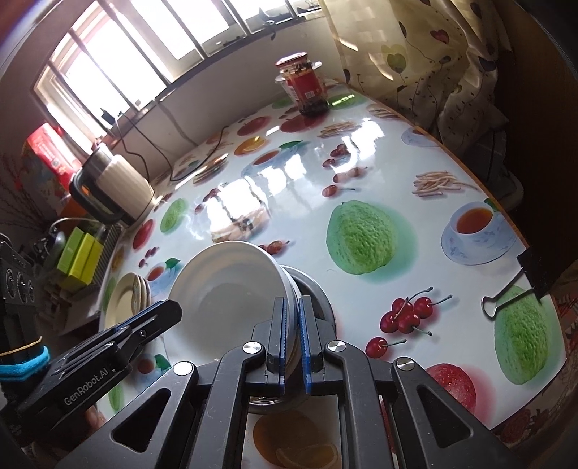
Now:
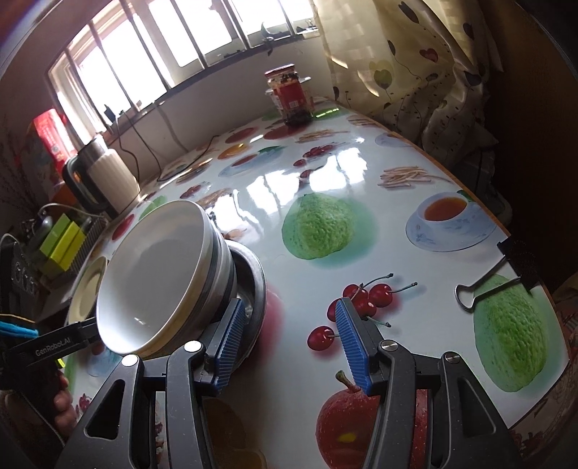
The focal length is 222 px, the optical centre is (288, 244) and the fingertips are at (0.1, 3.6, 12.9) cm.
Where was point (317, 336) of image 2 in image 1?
[373, 346]
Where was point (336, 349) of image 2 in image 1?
[389, 355]
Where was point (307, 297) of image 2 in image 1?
[361, 311]
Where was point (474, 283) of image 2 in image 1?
[497, 295]
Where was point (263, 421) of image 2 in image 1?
[334, 421]
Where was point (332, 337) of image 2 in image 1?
[386, 346]
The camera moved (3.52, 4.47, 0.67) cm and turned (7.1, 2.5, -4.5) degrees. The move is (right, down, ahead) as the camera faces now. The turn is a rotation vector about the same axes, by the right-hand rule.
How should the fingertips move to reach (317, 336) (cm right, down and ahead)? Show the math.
Same point in image 1: (373, 346)
Lens distortion: too large to triangulate
Depth ≈ 14.3 cm
Right of the camera ≈ 2.0 cm
Down from the camera ≈ 6.3 cm
From the fingertips = (right, down, depth) - fingertips = (2.0, 6.3, 14.3) - (0.1, 3.6, 12.9) = (1.9, 2.7, 1.4) cm
Between the fingers? no
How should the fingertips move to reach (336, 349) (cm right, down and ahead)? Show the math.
Same point in image 1: (389, 355)
Lens distortion: too large to triangulate
Depth ≈ 13.3 cm
Right of the camera ≈ 3.1 cm
Down from the camera ≈ 6.9 cm
From the fingertips = (right, down, depth) - fingertips = (3.1, 6.9, 13.3) - (0.1, 3.6, 12.9) = (3.0, 3.3, 0.4) cm
Between the fingers? no
